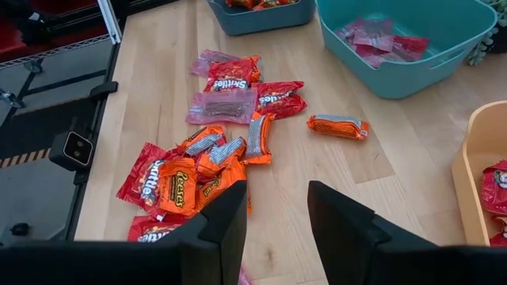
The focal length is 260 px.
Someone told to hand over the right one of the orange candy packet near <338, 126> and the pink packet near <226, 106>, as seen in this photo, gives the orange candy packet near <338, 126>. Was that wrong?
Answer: no
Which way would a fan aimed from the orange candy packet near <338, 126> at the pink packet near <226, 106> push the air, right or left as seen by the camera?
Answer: left
